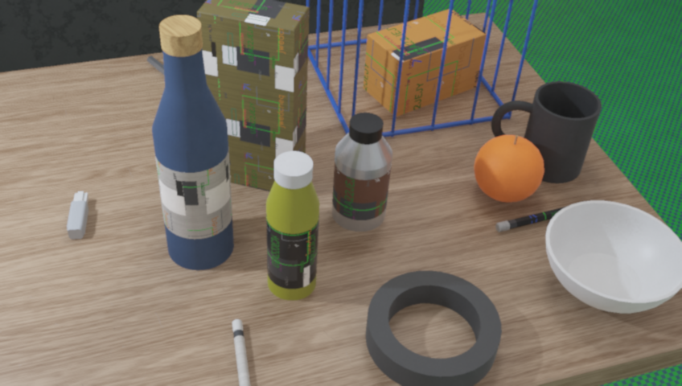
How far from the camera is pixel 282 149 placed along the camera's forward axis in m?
0.769

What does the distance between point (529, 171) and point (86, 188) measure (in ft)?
1.409

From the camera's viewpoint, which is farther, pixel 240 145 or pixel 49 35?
pixel 49 35

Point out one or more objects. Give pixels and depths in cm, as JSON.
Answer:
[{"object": "bottle", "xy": [292, 227], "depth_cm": 64.9}]

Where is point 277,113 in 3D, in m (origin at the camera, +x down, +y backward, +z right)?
(-0.072, -0.742, -0.057)

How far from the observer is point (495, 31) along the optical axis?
1060 mm

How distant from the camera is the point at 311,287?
711 mm

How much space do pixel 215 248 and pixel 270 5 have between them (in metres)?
0.218

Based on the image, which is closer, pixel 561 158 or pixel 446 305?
pixel 446 305

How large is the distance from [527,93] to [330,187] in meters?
0.290

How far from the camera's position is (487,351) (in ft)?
2.129

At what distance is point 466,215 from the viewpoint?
0.800 meters

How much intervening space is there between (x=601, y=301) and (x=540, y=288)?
6.8 centimetres

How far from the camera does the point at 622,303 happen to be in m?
0.669

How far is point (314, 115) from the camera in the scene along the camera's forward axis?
2.976ft

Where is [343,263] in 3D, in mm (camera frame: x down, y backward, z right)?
(64, -744, 2)

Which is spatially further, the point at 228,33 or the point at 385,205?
the point at 385,205

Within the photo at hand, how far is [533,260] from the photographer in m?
0.758
